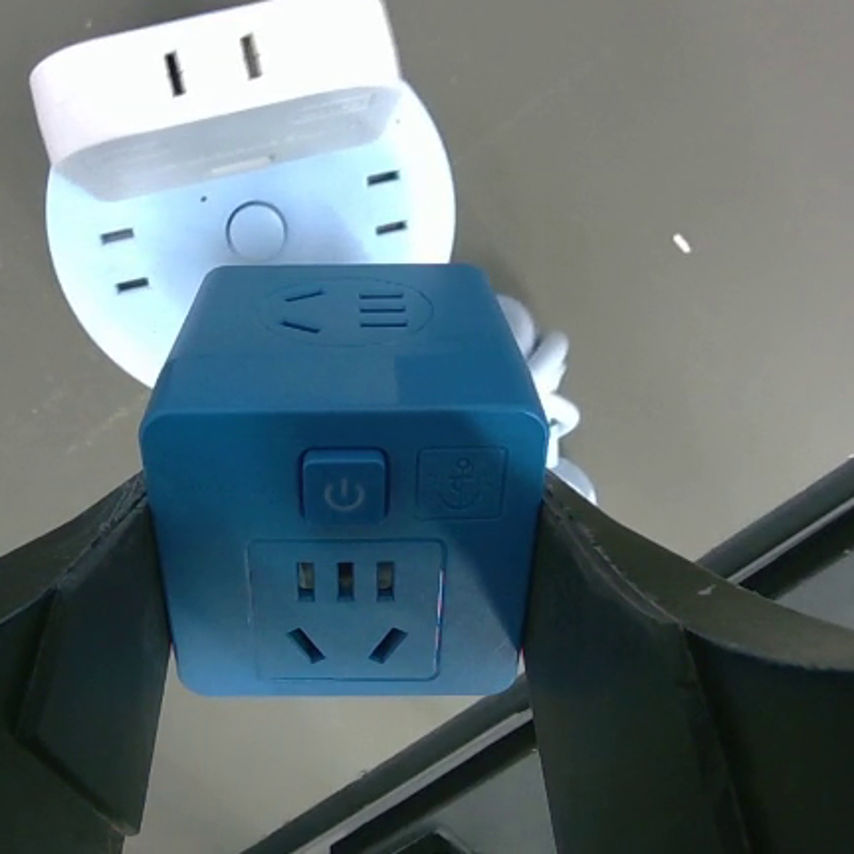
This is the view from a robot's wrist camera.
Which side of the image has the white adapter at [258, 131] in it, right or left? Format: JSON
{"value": "left"}
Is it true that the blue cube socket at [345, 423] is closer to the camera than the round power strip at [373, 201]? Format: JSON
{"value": "yes"}
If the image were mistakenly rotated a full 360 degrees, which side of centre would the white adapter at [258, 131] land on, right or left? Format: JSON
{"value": "left"}
